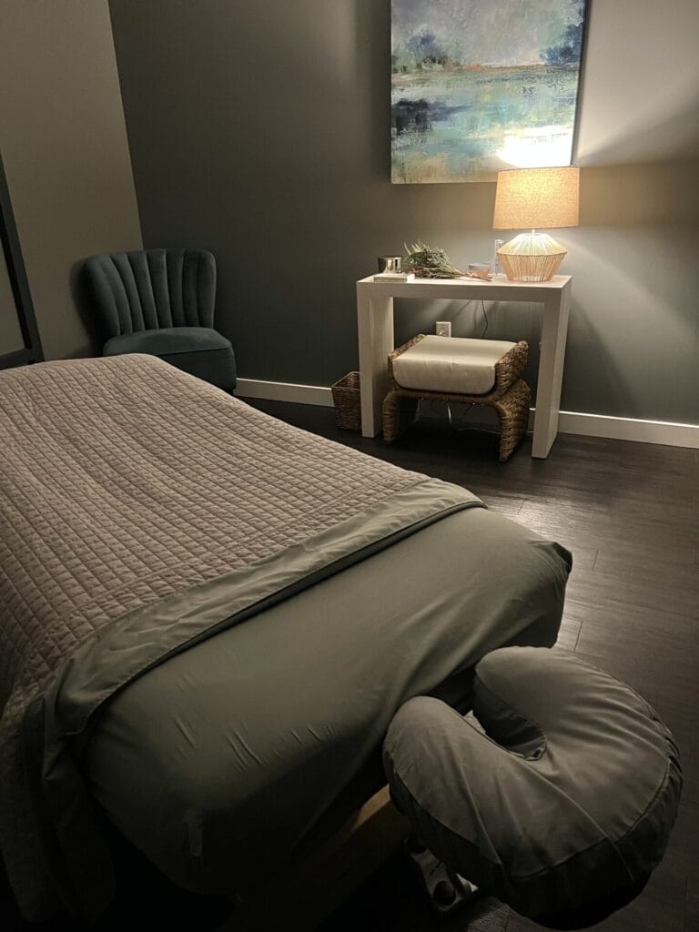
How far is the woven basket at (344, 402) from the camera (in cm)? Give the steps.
Edges: (349, 372), (352, 432)
Real span ≈ 30.0 cm
Apparent span = √((352 - 349)² + (432 - 372)²) = 60 px
Focal length ≈ 690 px
Depth = focal length · real span / apparent span = 690 · 30.0 / 60 = 345.0 cm
